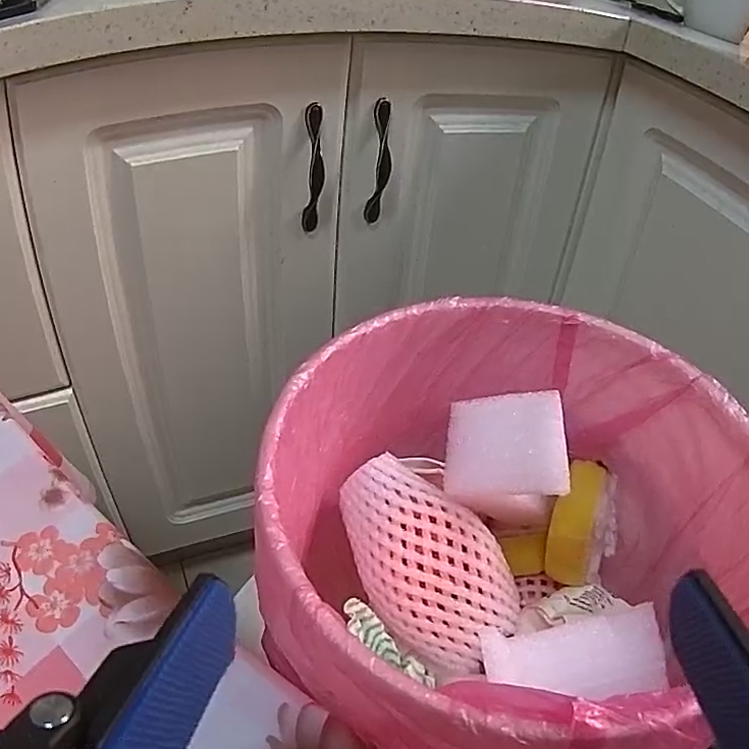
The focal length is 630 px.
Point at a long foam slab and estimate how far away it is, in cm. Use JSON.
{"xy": [574, 649], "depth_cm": 27.1}
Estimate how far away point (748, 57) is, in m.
0.491
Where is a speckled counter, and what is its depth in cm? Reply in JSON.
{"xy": [253, 12], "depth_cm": 38.4}
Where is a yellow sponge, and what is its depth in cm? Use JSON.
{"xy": [574, 527], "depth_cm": 33.7}
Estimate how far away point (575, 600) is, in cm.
34.7
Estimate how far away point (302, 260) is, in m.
0.604
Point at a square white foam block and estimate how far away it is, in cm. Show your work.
Pixel: (507, 445)
Endpoints: (444, 468), (568, 459)
Size in pixels = √((568 - 444)² + (468 - 459)²) = 124 px
Actual size ≈ 6.5 cm
Depth = focal length · actual size / size in pixels = 630 · 6.5 / 124 = 33.0 cm
